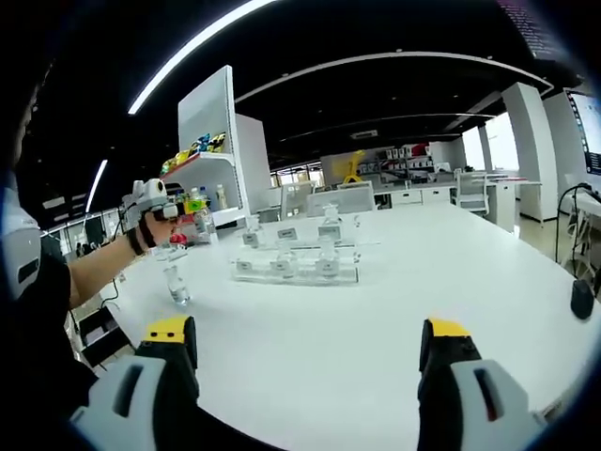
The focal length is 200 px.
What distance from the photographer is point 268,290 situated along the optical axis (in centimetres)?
42.3

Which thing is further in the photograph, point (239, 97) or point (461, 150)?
point (461, 150)

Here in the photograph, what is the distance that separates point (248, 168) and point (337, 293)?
10.755 ft

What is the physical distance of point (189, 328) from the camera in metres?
0.08

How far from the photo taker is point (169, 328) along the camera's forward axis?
0.07m

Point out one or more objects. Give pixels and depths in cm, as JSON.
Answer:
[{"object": "rack", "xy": [297, 259], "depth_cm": 45.1}, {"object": "white desk", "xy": [394, 310], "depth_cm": 27.5}]

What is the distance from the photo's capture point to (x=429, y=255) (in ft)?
1.42

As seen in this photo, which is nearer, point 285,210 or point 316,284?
point 316,284

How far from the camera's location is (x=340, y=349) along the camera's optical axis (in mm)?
222

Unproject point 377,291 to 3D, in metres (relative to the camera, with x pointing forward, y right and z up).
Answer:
(0.340, 0.129, -0.122)

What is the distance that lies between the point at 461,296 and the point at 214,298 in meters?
0.51

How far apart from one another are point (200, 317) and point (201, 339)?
0.08m

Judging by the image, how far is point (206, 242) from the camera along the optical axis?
1.08m

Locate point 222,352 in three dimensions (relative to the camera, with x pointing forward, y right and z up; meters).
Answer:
(0.232, -0.130, -0.190)

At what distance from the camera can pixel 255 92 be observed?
2.69 meters

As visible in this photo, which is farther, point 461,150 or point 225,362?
point 461,150

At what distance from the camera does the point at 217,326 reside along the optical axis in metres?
0.30

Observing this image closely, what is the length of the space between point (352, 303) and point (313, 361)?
13.9 cm
